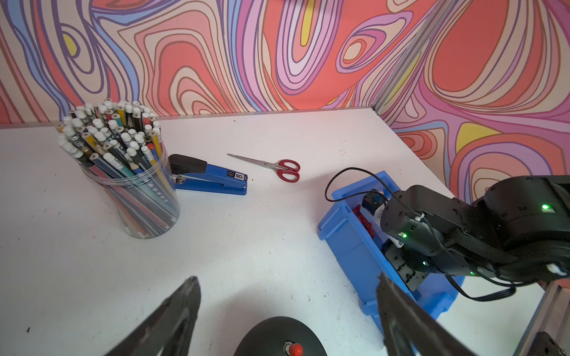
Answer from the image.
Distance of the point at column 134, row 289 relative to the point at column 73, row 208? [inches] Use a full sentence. Going straight from the point at column 73, row 208 to the point at column 134, row 289 covers 6.6 in.
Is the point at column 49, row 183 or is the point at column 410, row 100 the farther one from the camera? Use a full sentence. Out of the point at column 49, row 183 and the point at column 410, row 100, the one further from the camera is the point at column 410, row 100.
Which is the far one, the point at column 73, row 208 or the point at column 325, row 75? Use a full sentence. In terms of distance to the camera, between the point at column 73, row 208 and the point at column 325, row 75 the larger belongs to the point at column 325, row 75.
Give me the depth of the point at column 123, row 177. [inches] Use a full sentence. The depth of the point at column 123, row 177 is 8.5 in.
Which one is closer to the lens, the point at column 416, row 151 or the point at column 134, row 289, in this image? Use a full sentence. In the depth comparison of the point at column 416, row 151 and the point at column 134, row 289, the closer one is the point at column 134, row 289.
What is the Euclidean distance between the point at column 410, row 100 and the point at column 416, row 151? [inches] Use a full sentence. The distance separating the point at column 410, row 100 and the point at column 416, row 151 is roughly 7.5 in.
